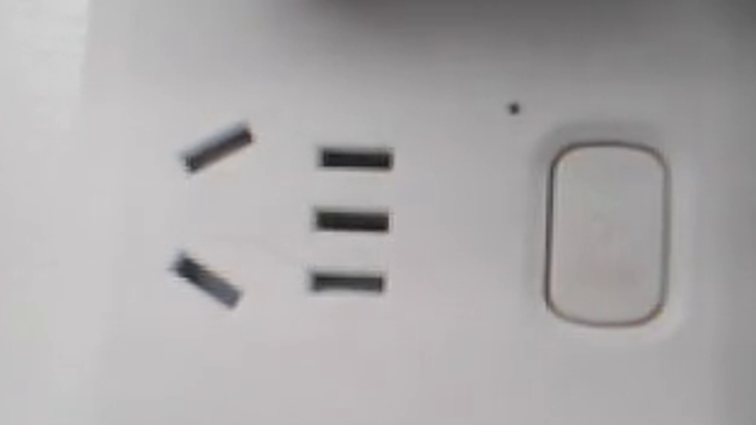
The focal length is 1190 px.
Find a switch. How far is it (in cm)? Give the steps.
Pixel: (607, 213)
Edge pixels: (605, 325), (611, 144)
Apparent size = sqrt((611 - 605)^2 + (325 - 144)^2) = 181 px
Physical size: about 1.8 cm
Depth = focal length * physical size / apparent size = 1190 * 1.8 / 181 = 11.8 cm
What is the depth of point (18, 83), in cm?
15.0
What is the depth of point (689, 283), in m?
0.112
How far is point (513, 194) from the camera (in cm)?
11.5
